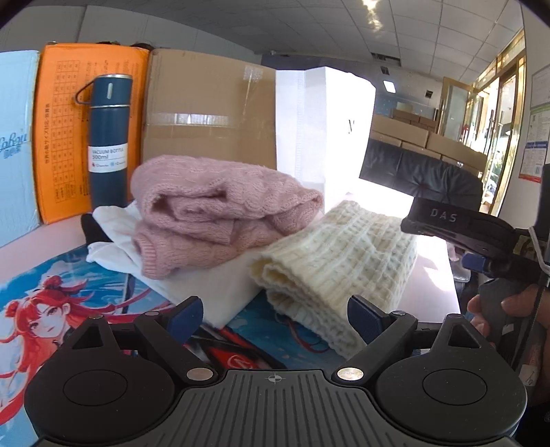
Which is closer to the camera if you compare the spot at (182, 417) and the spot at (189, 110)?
The spot at (182, 417) is closest.

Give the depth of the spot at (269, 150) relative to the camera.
About 55 centimeters from the camera.

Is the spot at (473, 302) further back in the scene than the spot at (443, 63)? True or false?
false

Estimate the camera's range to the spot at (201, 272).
It's about 24 centimeters away.

